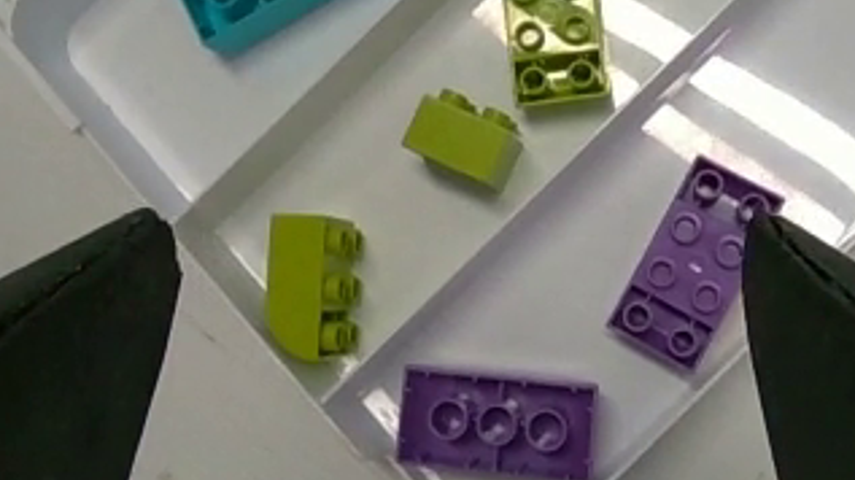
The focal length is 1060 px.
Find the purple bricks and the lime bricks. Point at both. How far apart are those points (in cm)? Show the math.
Purple bricks: at (497, 422), depth ~ 34.2 cm
Lime bricks: at (559, 33), depth ~ 35.8 cm
Difference in the image plane ~ 12.8 cm
Depth difference = 35.8 - 34.2 = 1.6 cm
Distance = sqrt(difference in the image plane**2 + depth difference**2) = sqrt(12.8**2 + 1.6**2) = 12.9 cm
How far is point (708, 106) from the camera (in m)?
0.365
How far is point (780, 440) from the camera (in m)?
0.131
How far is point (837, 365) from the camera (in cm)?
11.0
